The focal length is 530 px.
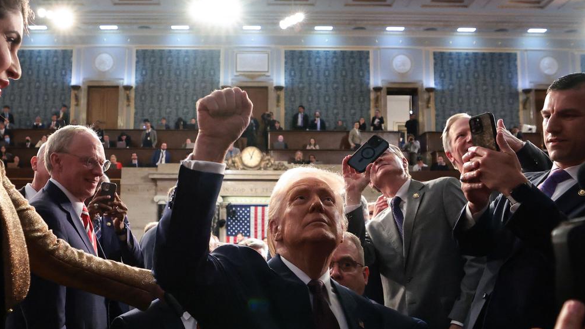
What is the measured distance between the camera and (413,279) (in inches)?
94.6

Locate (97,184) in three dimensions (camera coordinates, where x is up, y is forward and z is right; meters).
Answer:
(-0.09, 2.38, -0.89)

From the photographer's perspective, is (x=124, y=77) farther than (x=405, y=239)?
Yes

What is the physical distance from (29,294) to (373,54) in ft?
46.3

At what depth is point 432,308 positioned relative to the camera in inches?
91.5

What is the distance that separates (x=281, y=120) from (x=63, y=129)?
1240cm

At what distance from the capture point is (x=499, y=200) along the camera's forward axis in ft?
6.13

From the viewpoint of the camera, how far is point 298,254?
64.2 inches

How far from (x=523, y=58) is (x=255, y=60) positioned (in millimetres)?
7509

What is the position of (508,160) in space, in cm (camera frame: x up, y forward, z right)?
(1, 159, 63)

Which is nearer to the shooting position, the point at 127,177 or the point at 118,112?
the point at 127,177

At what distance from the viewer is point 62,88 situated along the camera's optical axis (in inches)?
576

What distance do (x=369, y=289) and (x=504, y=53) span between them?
1416 centimetres

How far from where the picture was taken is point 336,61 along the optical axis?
15006mm

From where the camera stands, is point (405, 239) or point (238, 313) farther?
point (405, 239)

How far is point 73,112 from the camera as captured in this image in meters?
14.4

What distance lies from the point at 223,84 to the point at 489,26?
24.1ft

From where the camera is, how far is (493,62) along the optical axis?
15.2 metres

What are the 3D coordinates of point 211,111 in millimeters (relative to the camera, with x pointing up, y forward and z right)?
(123, 1231, -188)

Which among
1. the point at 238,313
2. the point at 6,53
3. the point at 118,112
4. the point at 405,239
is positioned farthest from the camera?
the point at 118,112

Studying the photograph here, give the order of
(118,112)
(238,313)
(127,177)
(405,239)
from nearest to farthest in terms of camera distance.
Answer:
(238,313) < (405,239) < (127,177) < (118,112)

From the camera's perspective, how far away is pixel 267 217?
5.90ft

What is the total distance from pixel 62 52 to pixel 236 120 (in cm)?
1525
